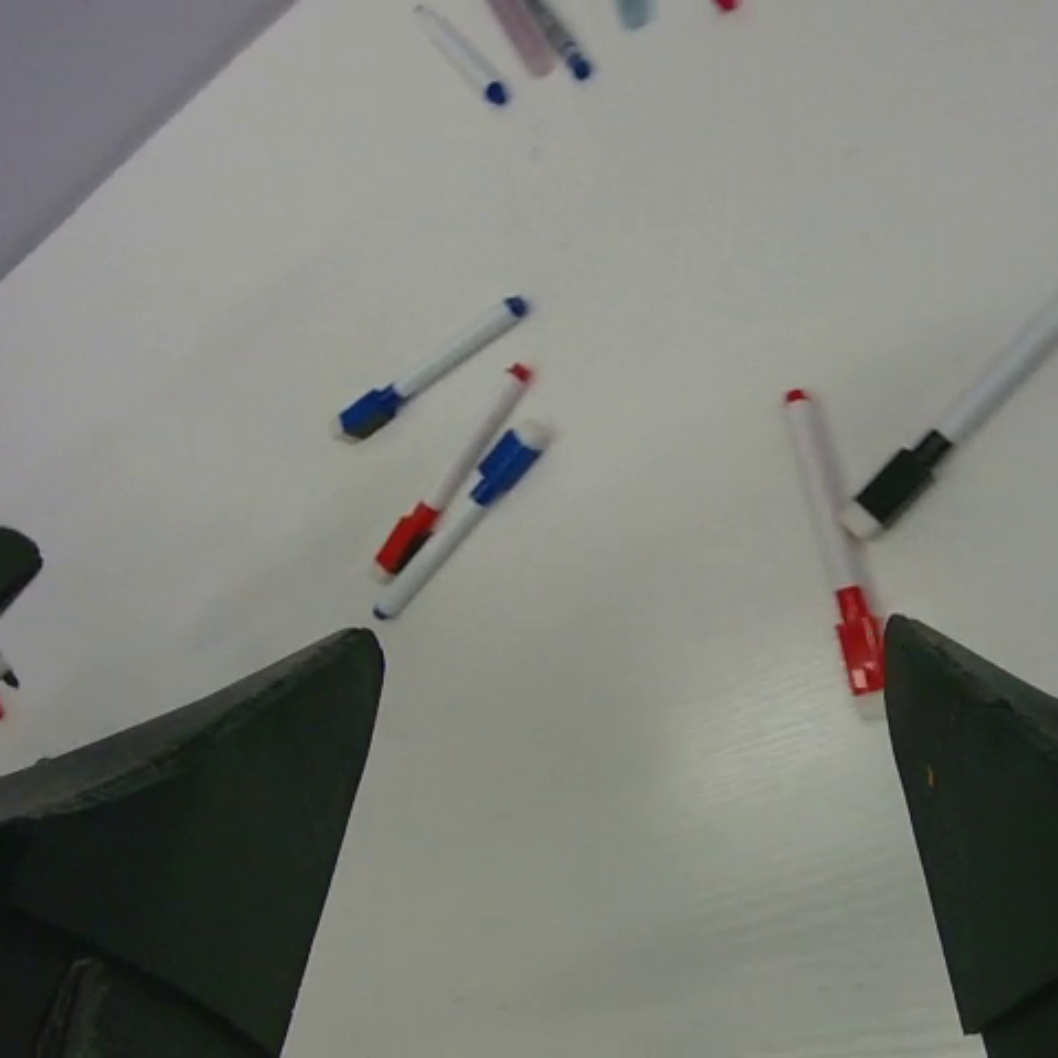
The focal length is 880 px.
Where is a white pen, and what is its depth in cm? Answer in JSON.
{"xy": [907, 474], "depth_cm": 27.1}
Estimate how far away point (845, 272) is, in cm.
30.2
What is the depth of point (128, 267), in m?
0.524
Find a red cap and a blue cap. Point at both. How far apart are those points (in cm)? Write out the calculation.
Red cap: pixel (862, 649), depth ≈ 27.0 cm
Blue cap: pixel (378, 406), depth ≈ 38.7 cm
Offset in the image plane ≈ 20.9 cm
Depth offset = 38.7 - 27.0 = 11.7 cm
Straight-line distance = √(offset in the image plane² + depth offset²) = √(20.9² + 11.7²) = 24.0 cm
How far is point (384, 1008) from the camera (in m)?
0.350
